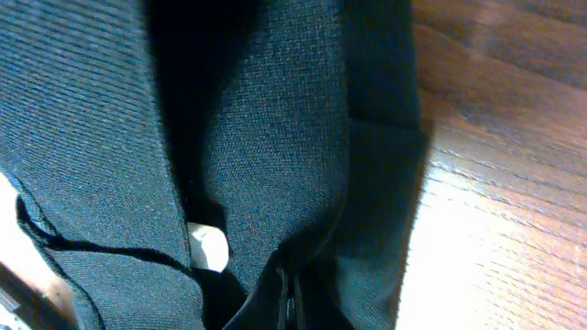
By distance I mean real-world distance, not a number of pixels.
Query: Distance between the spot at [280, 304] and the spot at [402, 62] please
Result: 8.1 centimetres
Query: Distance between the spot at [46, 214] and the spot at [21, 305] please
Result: 44.2 centimetres
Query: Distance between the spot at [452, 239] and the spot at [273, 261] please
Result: 7.6 centimetres
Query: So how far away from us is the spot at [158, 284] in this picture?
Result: 11.8 centimetres
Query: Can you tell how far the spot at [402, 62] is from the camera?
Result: 9.6 centimetres
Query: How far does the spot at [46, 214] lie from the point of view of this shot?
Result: 10.6 centimetres
